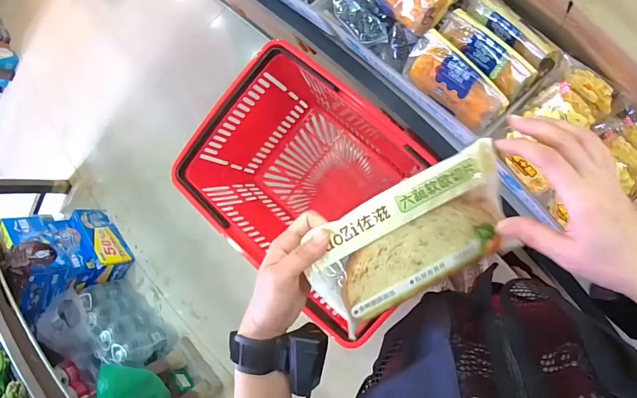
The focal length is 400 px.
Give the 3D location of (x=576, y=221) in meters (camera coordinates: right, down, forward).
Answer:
(0.169, 0.008, 0.222)

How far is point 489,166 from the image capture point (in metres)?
0.328

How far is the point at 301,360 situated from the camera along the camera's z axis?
0.343m

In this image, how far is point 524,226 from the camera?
251 mm

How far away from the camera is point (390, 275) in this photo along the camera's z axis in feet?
1.077

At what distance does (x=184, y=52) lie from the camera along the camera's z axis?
1686mm

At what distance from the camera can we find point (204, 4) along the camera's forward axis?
5.425ft

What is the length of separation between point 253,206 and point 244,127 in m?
0.165

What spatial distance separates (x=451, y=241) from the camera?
0.324 meters

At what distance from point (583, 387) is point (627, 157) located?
384 mm

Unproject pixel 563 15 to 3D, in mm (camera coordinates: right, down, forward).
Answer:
(273, -243, 378)

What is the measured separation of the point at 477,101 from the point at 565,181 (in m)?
0.251

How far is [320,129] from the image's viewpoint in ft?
3.013

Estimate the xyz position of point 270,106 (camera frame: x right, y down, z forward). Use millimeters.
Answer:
(-105, -193, 810)

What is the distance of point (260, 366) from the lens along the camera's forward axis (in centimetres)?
34.9

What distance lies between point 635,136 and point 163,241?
175.9cm
